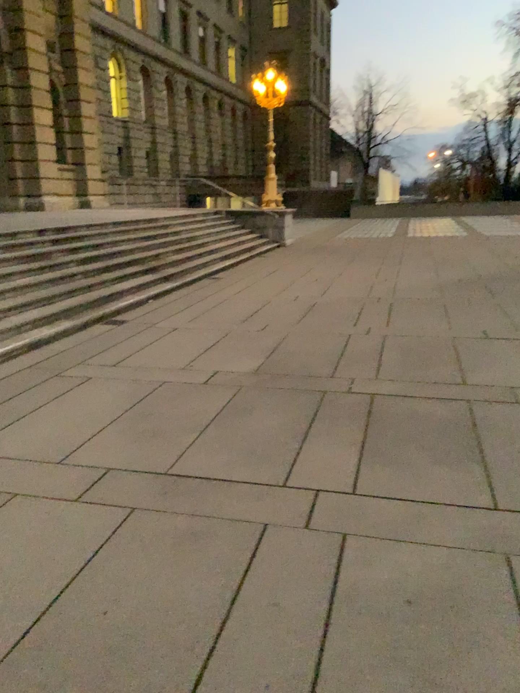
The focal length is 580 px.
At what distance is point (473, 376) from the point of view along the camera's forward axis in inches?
196

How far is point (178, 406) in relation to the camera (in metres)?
4.66

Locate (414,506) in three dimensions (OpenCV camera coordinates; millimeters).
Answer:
(828, 892, 3068)

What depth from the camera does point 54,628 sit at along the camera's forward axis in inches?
89.4

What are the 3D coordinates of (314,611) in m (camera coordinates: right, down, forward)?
(0.22, 1.10, 2.31)

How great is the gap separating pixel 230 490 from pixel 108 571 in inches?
35.2

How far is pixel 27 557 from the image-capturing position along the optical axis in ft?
8.93

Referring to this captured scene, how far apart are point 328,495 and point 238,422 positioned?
123 cm

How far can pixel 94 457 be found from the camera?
376 centimetres

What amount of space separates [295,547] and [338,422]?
1583 mm

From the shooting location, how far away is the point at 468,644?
212 centimetres

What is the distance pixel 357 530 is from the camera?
113 inches

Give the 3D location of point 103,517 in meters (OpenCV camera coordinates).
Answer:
(-0.82, 0.94, 3.04)

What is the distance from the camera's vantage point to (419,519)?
9.64 ft

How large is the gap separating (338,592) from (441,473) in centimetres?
127

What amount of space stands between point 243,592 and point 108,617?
56 cm

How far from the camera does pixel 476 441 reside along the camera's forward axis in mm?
3824
